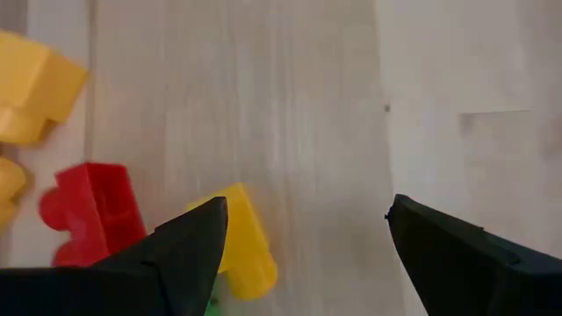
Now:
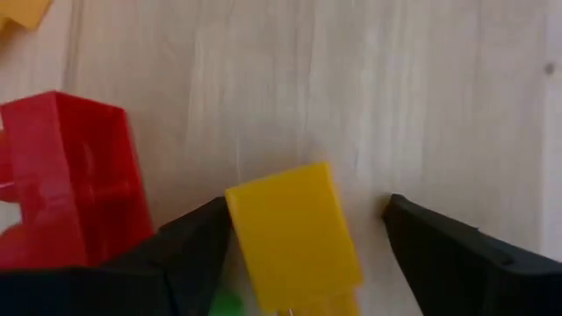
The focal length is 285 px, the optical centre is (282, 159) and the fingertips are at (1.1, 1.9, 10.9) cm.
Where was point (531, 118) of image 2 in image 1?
[380, 139]
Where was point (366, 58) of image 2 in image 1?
[273, 115]
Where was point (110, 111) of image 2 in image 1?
[117, 169]
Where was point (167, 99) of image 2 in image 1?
[151, 157]
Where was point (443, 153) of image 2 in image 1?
[327, 167]
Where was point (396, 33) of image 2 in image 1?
[290, 98]
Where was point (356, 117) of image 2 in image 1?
[270, 152]
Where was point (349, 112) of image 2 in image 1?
[265, 149]
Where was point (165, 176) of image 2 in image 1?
[154, 205]
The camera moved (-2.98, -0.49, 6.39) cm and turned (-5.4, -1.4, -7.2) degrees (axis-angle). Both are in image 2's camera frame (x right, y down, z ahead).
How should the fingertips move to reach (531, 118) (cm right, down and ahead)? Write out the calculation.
Match in image 1: (380, 139)
Lens distortion: small
With the camera's turn undone = (380, 139) rotated by (5.4, 1.4, 7.2) degrees = (392, 125)
Disparity in x = 392 - 531 = -139 px
Pixels from centre = 392 - 282 = 110 px
Depth = (focal length * move right - pixels from centre * move ahead) / disparity = (285 * (-2.98) - 110 * 6.39) / (-139) = (-849.3 - 702.9) / (-139) = -1552.2 / (-139) = 11.2 cm
Right of the camera ≈ 10.0 cm
Down from the camera ≈ -1.6 cm
Offset = (right, down, depth) - fingertips = (10.0, -1.6, 11.2) - (1.1, 1.9, 10.9) = (8.9, -3.5, 0.3) cm
Would closing now pinch that exact spot? no
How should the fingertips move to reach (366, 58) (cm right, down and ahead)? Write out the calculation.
Match in image 1: (273, 115)
Lens distortion: small
With the camera's turn undone = (273, 115) rotated by (5.4, 1.4, 7.2) degrees = (287, 87)
Disparity in x = 287 - 366 = -79 px
Pixels from centre = 287 - 282 = 5 px
Depth = (focal length * move right - pixels from centre * move ahead) / disparity = (285 * (-2.98) - 5 * 6.39) / (-79) = (-849.3 - 31.95) / (-79) = -881.25 / (-79) = 11.2 cm
Right of the camera = (x - centre x) * depth / focal length = (366 - 282) * 11.2 / 285 = 3.3 cm
Down from the camera = (y - centre y) * depth / focal length = (58 - 159) * 11.2 / 285 = -4.0 cm
Offset = (right, down, depth) - fingertips = (3.3, -4.0, 11.2) - (1.1, 1.9, 10.9) = (2.2, -5.9, 0.3) cm
Would closing now pinch that exact spot? no
